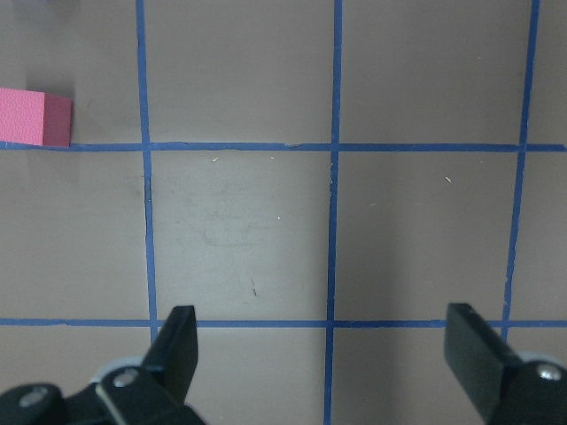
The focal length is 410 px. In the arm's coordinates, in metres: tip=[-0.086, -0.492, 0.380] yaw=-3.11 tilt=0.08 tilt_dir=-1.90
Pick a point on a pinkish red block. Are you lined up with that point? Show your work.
Pinkish red block: pixel (34, 117)
Going straight down, the gripper lands at: (298, 202)
Offset right in the image ~ -0.296 m
Offset up in the image ~ 0.106 m
Image right, in the arm's axes = (cos(yaw), sin(yaw)) = (cos(-3.11), sin(-3.11)) = (-1.000, -0.032)
Image up, in the arm's axes = (-sin(yaw), cos(yaw)) = (0.032, -1.000)
Move = offset right * image right + offset up * image up = -0.296 * (-1.000, -0.032) + 0.106 * (0.032, -1.000) = (0.299, -0.097) m
Target = tip + move = (-0.086, -0.492) + (0.299, -0.097) = (0.213, -0.589) m
Distance to move = sqrt(0.299**2 + (-0.097)**2) = 0.314 m
Lined up (within 0.02 m)? 0.314 >= 0.02, so no
